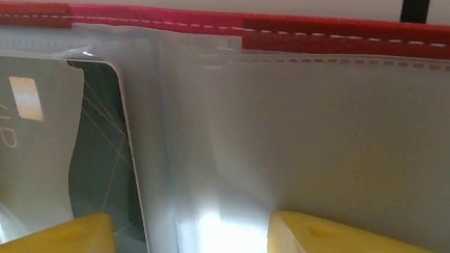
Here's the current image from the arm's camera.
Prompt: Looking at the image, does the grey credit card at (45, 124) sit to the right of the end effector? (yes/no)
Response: No

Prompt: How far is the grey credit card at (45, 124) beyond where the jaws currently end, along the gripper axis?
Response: 0.7 in

